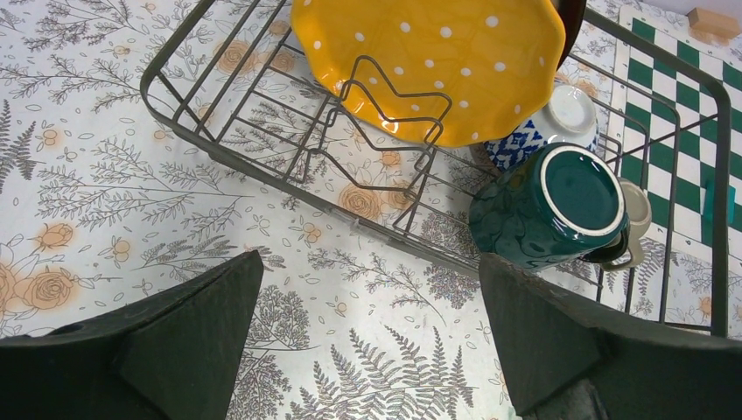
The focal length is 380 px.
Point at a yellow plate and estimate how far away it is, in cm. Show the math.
Pixel: (438, 52)
Opposite edges: (312, 73), (555, 73)
Size in the image = 555 - 312 = 243 px
True size: about 19.1 cm
Distance = focal length * true size / size in the image = 380 * 19.1 / 243 = 29.9 cm
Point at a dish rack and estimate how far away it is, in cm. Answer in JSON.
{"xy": [720, 175], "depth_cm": 29.2}
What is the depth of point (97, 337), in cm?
6.5
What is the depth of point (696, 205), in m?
0.44
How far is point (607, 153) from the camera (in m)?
0.43
